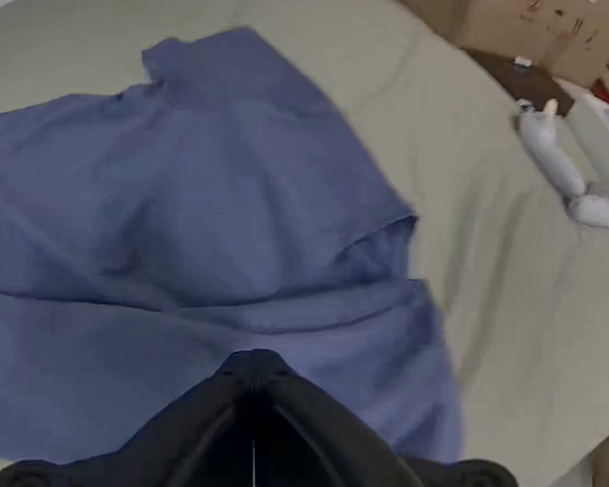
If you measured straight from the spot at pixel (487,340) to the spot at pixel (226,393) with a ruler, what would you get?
Close to 8.6 inches.

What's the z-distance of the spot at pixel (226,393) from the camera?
Estimated at 3.1 inches.

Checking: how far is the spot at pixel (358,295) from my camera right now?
8.3 inches from the camera.

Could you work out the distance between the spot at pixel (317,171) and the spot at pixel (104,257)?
It comes to 7.1 inches.

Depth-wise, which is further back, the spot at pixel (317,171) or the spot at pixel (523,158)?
The spot at pixel (523,158), by depth.

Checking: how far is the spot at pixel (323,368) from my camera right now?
Close to 7.3 inches.

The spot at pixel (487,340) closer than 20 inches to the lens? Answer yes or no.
yes

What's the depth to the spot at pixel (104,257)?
Roughly 8.1 inches from the viewpoint.

